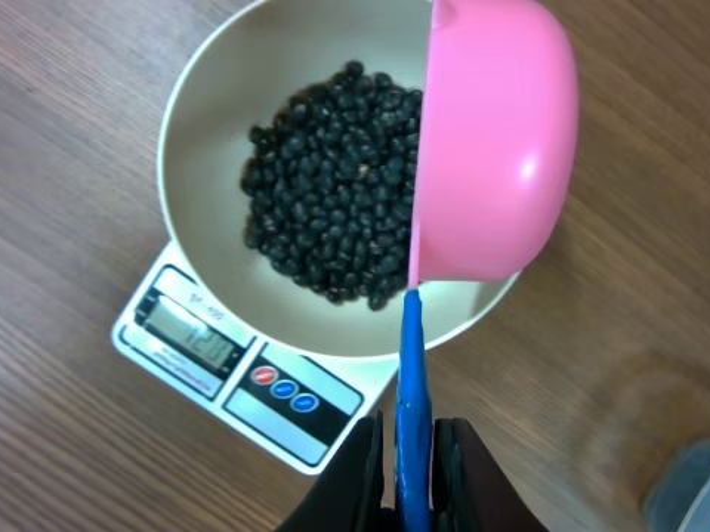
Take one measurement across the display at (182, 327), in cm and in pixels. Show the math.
True size: about 5.2 cm
Opposite edges: (152, 309), (228, 355)
Apparent size = sqrt((228 - 152)^2 + (355 - 309)^2) = 89 px
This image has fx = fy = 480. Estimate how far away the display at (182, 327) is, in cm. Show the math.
Depth = focal length * true size / apparent size = 480 * 5.2 / 89 = 28.0 cm
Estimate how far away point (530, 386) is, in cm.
31.6
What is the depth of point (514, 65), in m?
0.102
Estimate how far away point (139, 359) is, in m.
0.282
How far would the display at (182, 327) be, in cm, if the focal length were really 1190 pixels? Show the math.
Depth = focal length * true size / apparent size = 1190 * 5.2 / 89 = 69.5 cm
